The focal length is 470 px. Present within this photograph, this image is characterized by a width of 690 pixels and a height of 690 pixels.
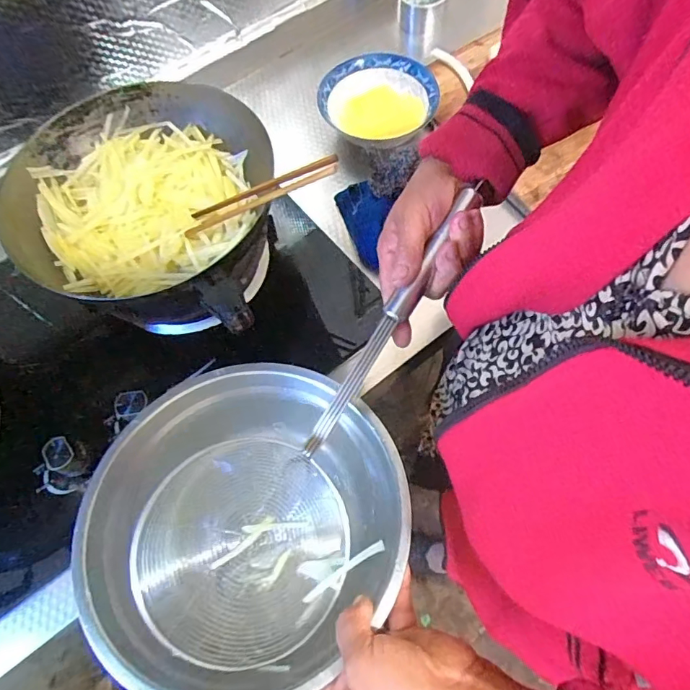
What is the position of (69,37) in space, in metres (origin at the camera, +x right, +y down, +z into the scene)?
(-0.372, -0.415, 0.649)

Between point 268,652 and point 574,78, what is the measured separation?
47.9 cm

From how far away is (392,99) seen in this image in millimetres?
747

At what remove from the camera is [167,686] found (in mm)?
309

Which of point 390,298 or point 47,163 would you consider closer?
point 390,298

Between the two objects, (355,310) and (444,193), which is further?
(355,310)

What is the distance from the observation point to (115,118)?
59.2 centimetres

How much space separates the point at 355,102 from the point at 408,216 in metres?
0.477

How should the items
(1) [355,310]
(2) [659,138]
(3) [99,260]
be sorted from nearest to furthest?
1. (2) [659,138]
2. (3) [99,260]
3. (1) [355,310]

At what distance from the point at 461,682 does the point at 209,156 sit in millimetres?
588

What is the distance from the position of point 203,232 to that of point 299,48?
494 millimetres

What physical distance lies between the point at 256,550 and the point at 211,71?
75.5 centimetres

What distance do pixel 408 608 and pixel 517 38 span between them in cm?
43.7

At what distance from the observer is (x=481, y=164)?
1.211 ft

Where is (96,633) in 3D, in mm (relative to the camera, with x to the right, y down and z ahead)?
(-173, 201, 324)

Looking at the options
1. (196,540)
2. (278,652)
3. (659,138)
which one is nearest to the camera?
(659,138)

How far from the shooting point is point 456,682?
25.9 cm

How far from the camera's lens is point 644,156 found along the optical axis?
0.223m

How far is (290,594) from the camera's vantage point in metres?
0.367

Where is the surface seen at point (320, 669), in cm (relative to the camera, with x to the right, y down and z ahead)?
(-1.6, 21.2, 30.2)

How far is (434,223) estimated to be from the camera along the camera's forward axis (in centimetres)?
36.3

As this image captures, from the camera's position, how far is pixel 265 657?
32.9 cm

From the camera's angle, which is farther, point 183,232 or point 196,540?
point 183,232
